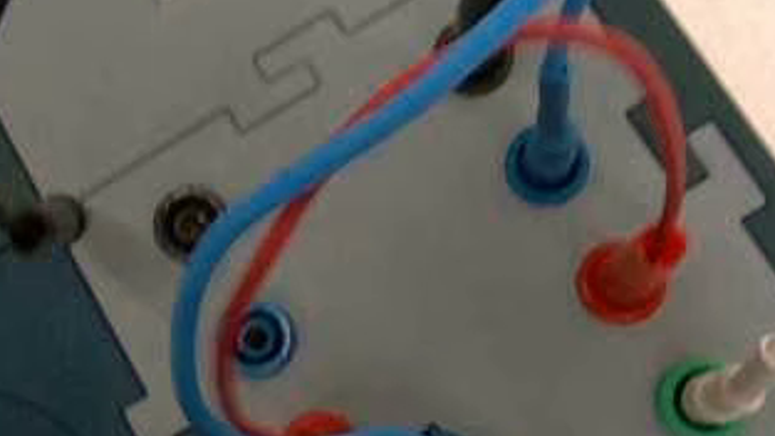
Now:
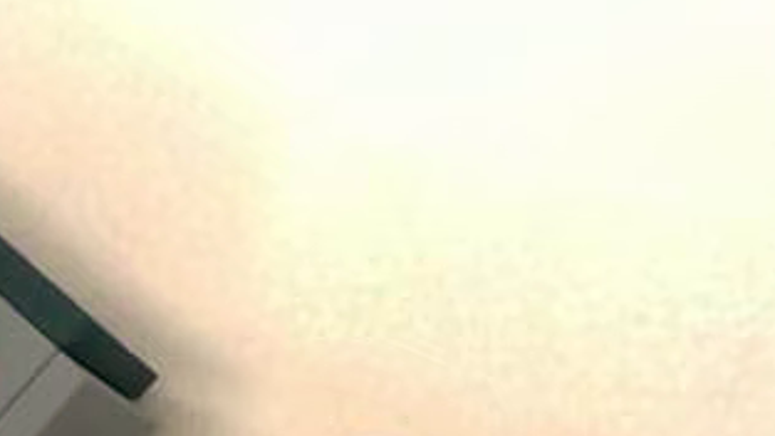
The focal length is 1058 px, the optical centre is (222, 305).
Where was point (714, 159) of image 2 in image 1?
out of view
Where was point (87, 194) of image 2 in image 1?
hidden
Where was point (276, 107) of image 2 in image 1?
out of view
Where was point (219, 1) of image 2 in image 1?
out of view
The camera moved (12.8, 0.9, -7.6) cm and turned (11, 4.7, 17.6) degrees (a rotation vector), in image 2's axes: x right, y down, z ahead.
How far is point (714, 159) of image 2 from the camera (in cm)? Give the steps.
In image 1: out of view, so can't triangulate
Depth ≈ 31.0 cm
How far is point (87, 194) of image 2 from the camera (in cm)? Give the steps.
In image 1: hidden, so can't triangulate
Depth ≈ 34.2 cm
